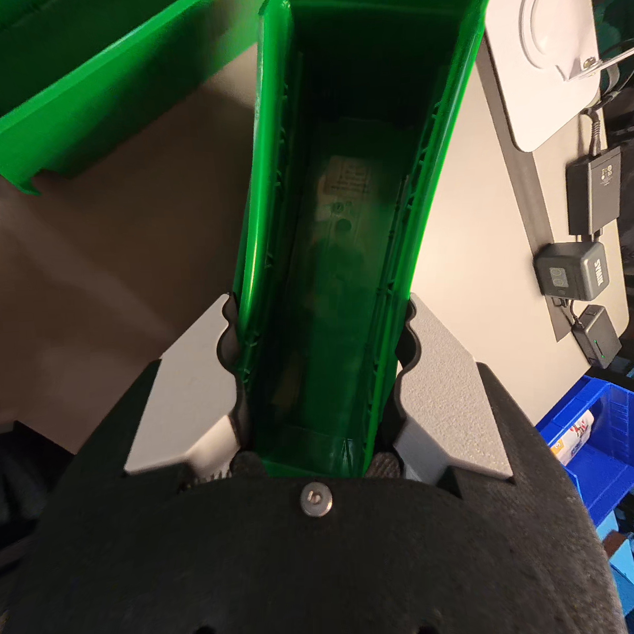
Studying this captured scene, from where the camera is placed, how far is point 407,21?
0.139 m

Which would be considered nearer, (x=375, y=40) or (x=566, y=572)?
(x=566, y=572)

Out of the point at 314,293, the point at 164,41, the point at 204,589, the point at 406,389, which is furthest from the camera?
the point at 314,293

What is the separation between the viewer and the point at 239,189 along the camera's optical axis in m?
0.241

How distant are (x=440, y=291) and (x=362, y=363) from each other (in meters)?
0.199

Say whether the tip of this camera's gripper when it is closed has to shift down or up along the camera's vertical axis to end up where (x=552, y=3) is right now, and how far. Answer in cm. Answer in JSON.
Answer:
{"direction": "up", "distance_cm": 33.6}

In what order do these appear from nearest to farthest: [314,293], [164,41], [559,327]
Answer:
[164,41] → [314,293] → [559,327]

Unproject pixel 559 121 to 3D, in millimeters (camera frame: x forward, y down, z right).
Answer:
(348, -255, 317)

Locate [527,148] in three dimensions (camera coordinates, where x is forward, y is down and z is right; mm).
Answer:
(340, -216, 270)

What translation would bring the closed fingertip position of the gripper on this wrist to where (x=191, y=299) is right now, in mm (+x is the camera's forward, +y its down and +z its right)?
(94, -1, -115)

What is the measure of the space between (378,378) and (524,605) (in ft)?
0.341

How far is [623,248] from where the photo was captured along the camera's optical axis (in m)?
1.892

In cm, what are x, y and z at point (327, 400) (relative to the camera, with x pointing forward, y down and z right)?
(21.6, 6.8, 0.9)

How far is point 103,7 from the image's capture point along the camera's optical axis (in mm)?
185

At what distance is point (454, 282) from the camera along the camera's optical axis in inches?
13.90

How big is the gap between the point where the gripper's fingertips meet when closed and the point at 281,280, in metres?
0.049

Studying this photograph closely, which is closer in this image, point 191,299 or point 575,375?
point 191,299

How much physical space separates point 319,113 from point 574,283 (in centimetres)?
40.6

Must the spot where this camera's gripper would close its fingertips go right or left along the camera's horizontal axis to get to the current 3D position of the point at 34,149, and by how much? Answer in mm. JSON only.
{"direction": "left", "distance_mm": 144}

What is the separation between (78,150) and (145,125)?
59mm

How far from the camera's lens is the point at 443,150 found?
0.403ft

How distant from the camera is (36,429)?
22.7 cm

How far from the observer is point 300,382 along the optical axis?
218mm

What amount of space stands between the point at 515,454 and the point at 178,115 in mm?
292

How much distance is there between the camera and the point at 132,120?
0.184m

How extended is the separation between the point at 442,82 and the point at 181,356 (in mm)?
202

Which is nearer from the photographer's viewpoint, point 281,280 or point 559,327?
point 281,280
